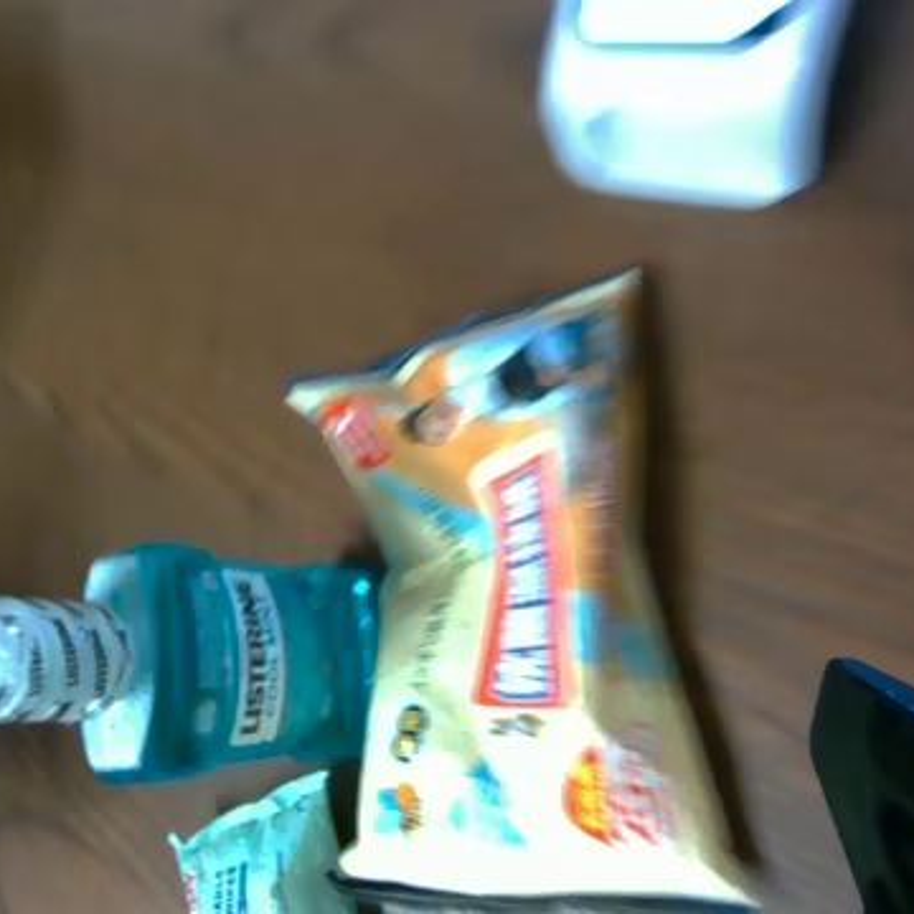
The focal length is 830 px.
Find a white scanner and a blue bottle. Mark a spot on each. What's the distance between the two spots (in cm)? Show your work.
White scanner: at (686, 79), depth ≈ 26.5 cm
Blue bottle: at (245, 689), depth ≈ 26.3 cm
Difference in the image plane ≈ 24.2 cm
Depth difference = 26.5 - 26.3 = 0.2 cm
Straight-line distance = sqrt(difference in the image plane^2 + depth difference^2) = sqrt(24.2^2 + 0.2^2) = 24.2 cm
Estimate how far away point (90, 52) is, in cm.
55.1
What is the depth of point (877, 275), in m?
0.28
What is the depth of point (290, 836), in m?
0.31
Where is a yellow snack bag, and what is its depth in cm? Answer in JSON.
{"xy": [539, 795], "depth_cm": 25.2}
